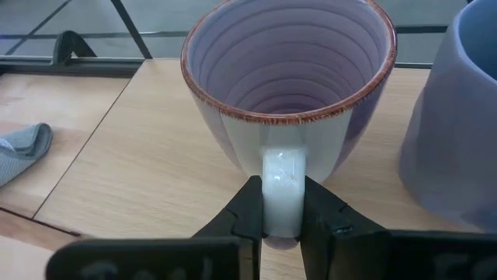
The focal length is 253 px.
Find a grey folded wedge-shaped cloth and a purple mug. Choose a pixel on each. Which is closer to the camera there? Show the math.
Grey folded wedge-shaped cloth: pixel (19, 147), depth ≈ 28.0 cm
Purple mug: pixel (289, 92), depth ≈ 15.7 cm
Compare the depths: 15.7 < 28.0
Closer: purple mug
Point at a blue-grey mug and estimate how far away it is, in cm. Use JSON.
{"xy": [458, 117], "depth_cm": 9.2}
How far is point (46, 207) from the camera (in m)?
0.203
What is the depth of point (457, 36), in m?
0.090
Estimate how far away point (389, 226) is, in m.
0.154
